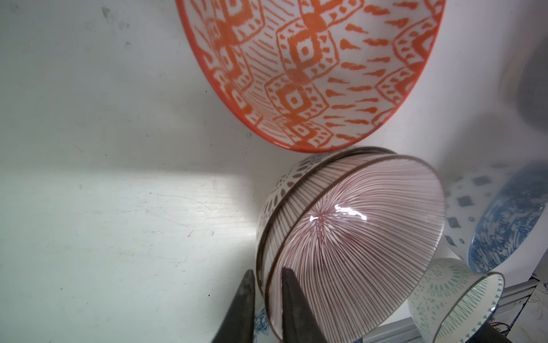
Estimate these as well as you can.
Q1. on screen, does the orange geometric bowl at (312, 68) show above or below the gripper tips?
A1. above

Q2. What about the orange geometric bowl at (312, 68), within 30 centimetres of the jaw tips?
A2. yes

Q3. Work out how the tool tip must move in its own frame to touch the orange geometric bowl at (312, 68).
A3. 2.7 centimetres to the right, 8.6 centimetres up, 7.6 centimetres forward

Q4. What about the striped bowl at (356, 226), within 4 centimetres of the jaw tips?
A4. no

